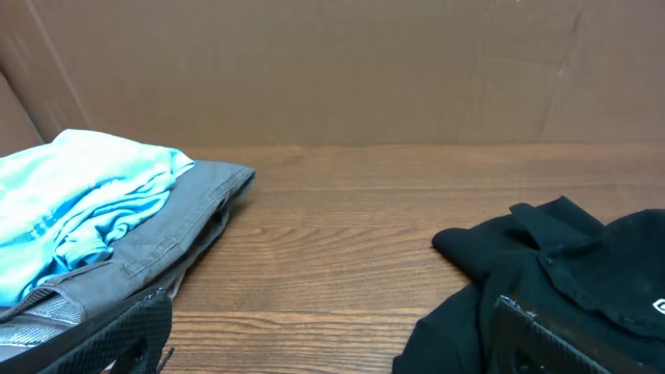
The approach depth from the fingertips to the light blue garment seen at <86, 185> is about 20.5 centimeters.
Along the tool axis, the grey garment seen at <167, 242> sits beyond the tool tip by 17.1 centimeters.
To bring the tool in line with the light blue garment seen at <86, 185>, nudge it left.
Right now, the cloth seen at <578, 266> is 32.5 centimeters from the gripper tips.
